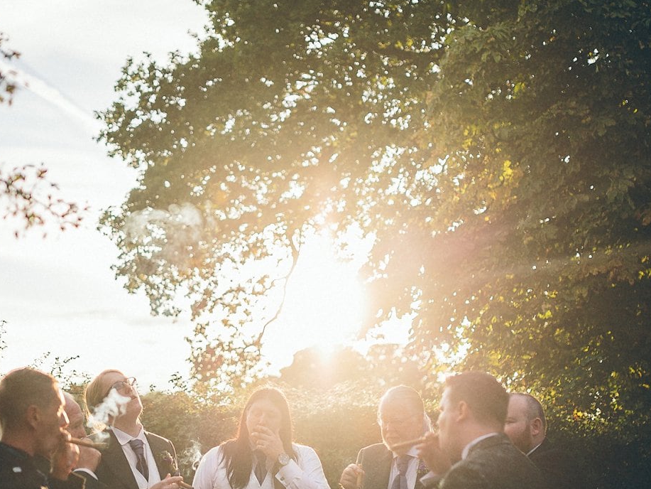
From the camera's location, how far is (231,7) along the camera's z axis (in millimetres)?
13992

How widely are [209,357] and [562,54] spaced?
8.64 meters

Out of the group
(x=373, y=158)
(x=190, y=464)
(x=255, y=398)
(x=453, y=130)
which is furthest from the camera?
(x=373, y=158)

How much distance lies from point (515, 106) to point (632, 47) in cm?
163

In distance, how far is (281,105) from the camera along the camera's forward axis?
1475 centimetres

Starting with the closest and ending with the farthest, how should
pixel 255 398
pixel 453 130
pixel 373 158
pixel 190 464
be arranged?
pixel 255 398, pixel 190 464, pixel 453 130, pixel 373 158

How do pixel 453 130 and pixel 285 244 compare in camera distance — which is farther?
pixel 285 244

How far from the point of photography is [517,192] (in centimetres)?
1073

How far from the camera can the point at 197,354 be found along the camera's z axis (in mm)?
14776

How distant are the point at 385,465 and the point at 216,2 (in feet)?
36.2

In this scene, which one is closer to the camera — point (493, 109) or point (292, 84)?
point (493, 109)

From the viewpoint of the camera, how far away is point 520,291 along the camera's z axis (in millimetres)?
11048

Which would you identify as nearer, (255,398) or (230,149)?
(255,398)

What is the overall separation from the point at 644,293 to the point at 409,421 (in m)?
7.50

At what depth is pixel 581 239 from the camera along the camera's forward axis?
33.2ft

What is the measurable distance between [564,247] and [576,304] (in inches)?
34.4

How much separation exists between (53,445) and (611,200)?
26.3 feet

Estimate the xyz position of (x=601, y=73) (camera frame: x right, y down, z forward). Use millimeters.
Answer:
(3582, -2219, 9828)

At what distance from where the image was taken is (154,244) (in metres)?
15.6

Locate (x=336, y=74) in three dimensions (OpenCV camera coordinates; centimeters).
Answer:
(20, -332, 1445)

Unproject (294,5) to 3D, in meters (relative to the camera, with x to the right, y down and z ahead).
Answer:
(-0.59, -4.39, 13.58)

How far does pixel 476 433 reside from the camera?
3539 millimetres

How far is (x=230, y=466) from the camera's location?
17.0ft
